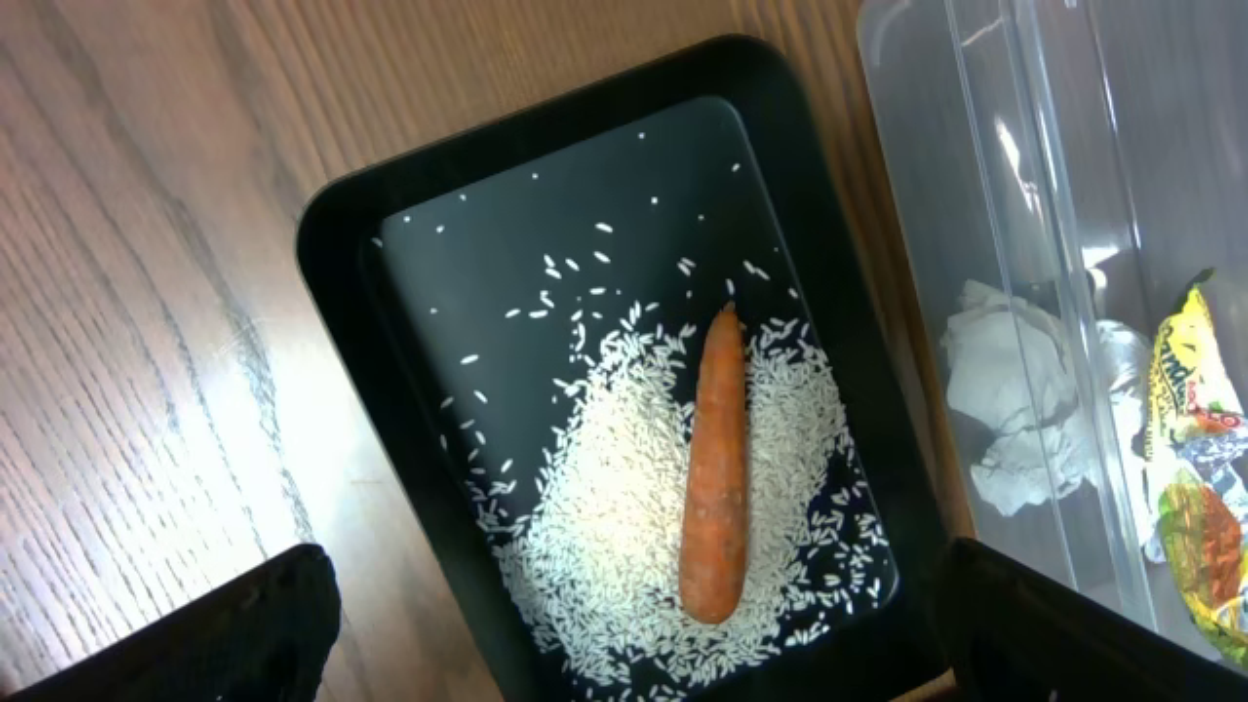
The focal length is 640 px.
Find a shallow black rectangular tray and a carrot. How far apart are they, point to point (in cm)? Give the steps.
Shallow black rectangular tray: at (716, 100), depth ≈ 26.1 cm
Carrot: at (716, 500), depth ≈ 25.5 cm
Gap in the image plane ≈ 16.4 cm
Depth gap = 26.1 - 25.5 = 0.6 cm
Distance = √(gap in the image plane² + depth gap²) = √(16.4² + 0.6²) = 16.4 cm
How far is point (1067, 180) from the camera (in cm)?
29.0
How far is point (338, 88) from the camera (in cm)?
24.4
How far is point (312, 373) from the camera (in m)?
0.255
